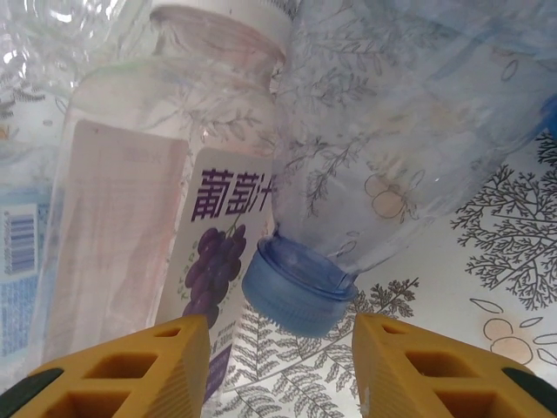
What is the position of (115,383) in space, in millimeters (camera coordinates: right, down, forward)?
(-29, 31, 60)

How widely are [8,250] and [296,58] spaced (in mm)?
145

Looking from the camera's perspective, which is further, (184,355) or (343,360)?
(343,360)

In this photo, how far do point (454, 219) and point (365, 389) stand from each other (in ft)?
0.201

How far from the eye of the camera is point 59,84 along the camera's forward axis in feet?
0.585

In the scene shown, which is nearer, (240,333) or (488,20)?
(488,20)

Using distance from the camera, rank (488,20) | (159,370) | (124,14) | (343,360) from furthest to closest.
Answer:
(124,14), (343,360), (488,20), (159,370)

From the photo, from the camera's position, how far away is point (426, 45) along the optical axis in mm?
112

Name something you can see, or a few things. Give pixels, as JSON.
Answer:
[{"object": "clear bottle", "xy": [408, 131]}, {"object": "grape juice bottle", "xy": [130, 225]}]

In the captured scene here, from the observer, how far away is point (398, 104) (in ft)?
0.381

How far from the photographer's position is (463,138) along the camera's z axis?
0.358 ft

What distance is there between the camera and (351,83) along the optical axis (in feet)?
0.399

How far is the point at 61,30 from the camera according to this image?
175mm

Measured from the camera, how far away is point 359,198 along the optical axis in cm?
12.3

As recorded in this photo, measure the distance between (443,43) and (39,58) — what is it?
19.8 centimetres

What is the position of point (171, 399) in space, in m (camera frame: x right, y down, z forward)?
(-0.021, 0.037, 0.065)

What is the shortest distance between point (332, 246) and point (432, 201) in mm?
38

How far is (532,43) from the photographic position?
0.331 ft
